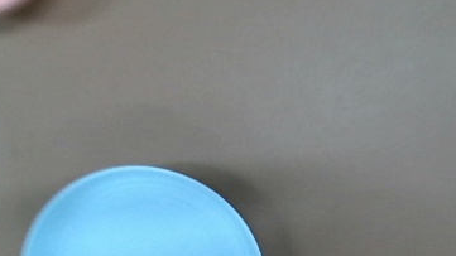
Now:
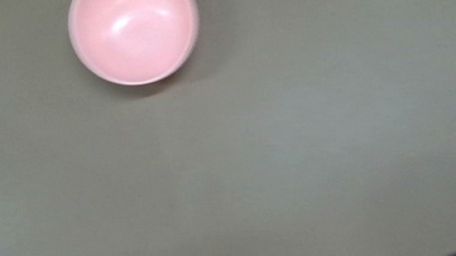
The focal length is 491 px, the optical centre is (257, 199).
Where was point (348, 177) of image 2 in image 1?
[259, 201]
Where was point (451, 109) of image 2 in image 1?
[429, 127]
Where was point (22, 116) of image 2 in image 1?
out of view
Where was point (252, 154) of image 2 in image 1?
[126, 144]
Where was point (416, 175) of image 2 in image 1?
[358, 216]
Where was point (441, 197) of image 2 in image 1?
[389, 252]
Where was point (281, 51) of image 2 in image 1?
out of view
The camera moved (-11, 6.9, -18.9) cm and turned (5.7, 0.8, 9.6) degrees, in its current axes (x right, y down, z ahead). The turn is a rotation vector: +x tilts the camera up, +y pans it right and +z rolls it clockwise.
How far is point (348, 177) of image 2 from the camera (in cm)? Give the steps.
In image 1: (259, 201)
Lens distortion: small
Without the rotation = (259, 201) rotated by (-5.7, -0.8, -9.6) degrees = (257, 250)
Disparity in x = 257 - 348 = -91 px
Pixels from centre = 257 - 257 = 0 px
Depth = (focal length · move right - pixels from centre · move ahead) / disparity = (491 · (-11) - 0 · (-18.9)) / (-91) = (-5401 - 0) / (-91) = -5401 / (-91) = 59.4 cm
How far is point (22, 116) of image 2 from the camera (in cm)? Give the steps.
In image 1: out of view, so can't triangulate
Depth ≈ 59.2 cm
